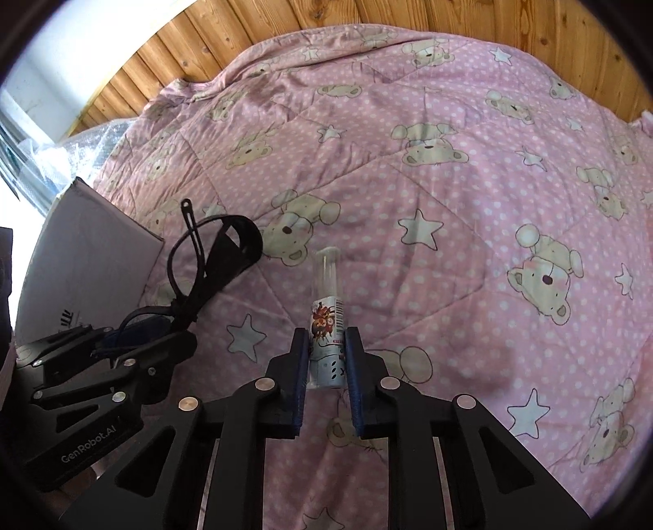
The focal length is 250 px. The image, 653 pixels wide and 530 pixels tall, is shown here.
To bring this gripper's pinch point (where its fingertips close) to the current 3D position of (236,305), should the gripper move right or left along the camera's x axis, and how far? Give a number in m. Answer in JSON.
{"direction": "left", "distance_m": 0.060}

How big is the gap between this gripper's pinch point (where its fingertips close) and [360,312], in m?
0.02

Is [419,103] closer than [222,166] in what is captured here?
Yes

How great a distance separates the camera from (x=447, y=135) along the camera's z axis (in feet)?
0.55

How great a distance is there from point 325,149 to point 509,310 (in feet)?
0.60

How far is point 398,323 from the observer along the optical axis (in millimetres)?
127

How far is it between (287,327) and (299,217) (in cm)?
7.8

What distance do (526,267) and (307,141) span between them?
0.20 metres

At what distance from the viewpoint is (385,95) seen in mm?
201

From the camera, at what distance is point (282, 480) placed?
106 mm

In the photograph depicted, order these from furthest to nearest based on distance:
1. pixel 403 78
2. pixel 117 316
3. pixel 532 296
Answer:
pixel 403 78 > pixel 117 316 > pixel 532 296

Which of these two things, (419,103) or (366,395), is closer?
(366,395)

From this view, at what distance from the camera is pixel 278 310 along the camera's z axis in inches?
5.94

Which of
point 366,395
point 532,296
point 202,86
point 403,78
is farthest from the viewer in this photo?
point 202,86

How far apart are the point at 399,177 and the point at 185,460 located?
189 mm

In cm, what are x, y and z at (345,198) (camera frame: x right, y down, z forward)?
(1.5, -5.0, 17.1)

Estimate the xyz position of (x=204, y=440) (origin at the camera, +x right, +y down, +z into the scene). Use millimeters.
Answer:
(-38, 55, 61)

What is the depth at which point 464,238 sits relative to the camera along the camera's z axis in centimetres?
13.3

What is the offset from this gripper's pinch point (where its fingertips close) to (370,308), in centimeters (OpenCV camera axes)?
(2.5, -1.5, 0.6)

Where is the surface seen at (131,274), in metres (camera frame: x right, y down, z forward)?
(-0.181, 0.004, 0.188)

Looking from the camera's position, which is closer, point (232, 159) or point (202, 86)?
point (232, 159)

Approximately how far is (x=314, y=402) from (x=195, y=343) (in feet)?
0.26

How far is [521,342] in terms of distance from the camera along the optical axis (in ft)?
0.33

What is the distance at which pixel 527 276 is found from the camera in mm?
111

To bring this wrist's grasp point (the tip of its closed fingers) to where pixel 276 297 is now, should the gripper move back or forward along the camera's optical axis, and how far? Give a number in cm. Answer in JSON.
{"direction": "forward", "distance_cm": 2.5}

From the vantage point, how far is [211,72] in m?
0.34

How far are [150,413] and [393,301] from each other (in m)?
0.21
